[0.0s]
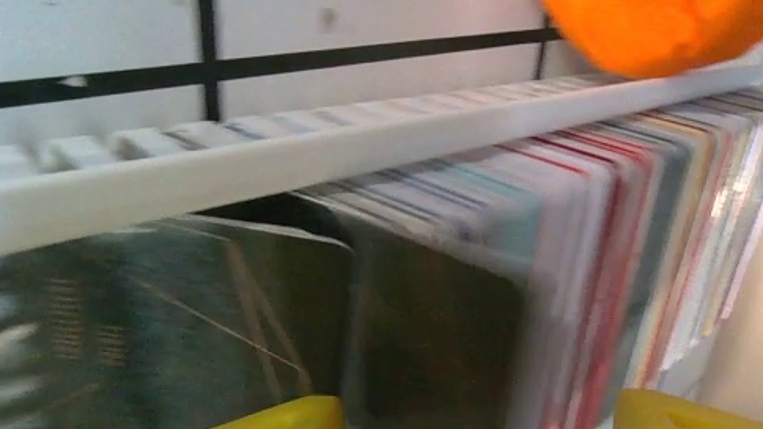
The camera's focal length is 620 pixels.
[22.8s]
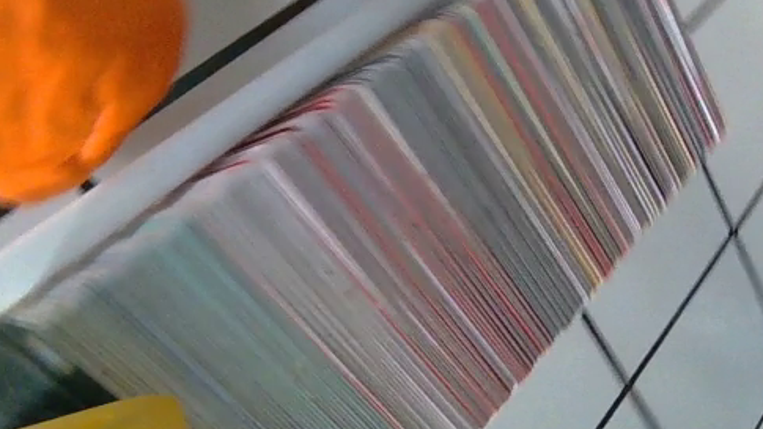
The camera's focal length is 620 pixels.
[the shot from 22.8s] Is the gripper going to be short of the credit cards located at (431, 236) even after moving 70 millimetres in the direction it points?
No
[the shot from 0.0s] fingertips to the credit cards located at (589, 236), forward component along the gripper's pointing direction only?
Roughly 35 millimetres.
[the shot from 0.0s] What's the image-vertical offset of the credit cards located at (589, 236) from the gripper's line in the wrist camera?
12 millimetres up in the tool frame.
